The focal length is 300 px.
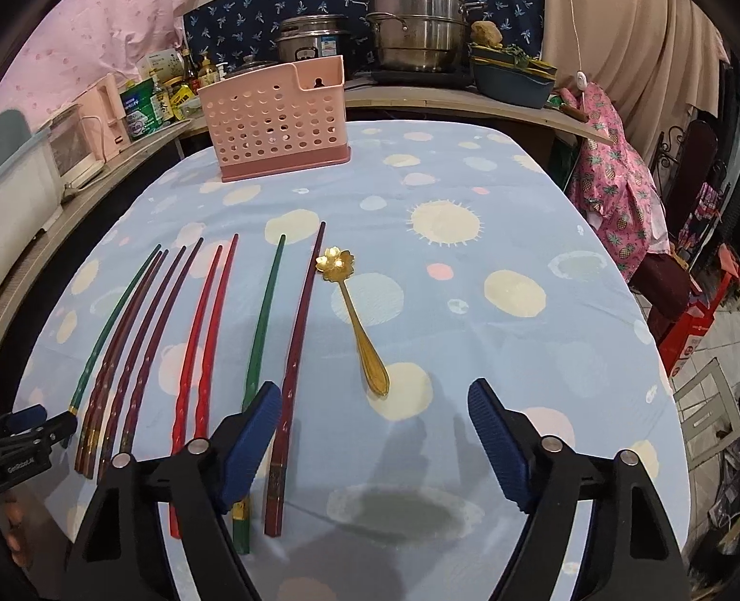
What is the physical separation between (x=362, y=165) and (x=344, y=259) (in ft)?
0.615

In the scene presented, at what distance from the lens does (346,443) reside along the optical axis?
0.137 metres

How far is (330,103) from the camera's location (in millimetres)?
294

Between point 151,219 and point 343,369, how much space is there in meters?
0.362

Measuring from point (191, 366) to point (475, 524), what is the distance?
0.629 feet

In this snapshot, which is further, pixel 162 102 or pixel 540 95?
pixel 162 102

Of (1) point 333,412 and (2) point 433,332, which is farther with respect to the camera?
(2) point 433,332

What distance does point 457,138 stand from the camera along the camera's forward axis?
40.8 cm

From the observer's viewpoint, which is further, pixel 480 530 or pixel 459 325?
pixel 459 325

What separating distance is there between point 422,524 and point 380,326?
0.118 meters

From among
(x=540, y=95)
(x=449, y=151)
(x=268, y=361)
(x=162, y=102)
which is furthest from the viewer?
(x=162, y=102)

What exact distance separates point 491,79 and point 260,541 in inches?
34.63

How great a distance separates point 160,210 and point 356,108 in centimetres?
44.0

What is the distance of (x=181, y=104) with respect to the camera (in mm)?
606

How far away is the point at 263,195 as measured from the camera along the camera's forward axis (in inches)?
12.14

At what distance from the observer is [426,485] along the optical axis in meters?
0.120

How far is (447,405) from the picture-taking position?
0.146 m

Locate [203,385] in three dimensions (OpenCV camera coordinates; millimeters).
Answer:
(-105, 52, 159)

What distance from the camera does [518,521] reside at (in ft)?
0.328

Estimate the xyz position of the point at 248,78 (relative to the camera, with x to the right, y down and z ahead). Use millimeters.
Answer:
(-142, -259, 251)

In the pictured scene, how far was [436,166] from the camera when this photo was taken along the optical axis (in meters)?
0.329

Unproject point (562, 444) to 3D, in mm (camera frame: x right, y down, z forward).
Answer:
(56, 41, 65)

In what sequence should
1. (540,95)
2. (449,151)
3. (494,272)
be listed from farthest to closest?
1. (540,95)
2. (449,151)
3. (494,272)
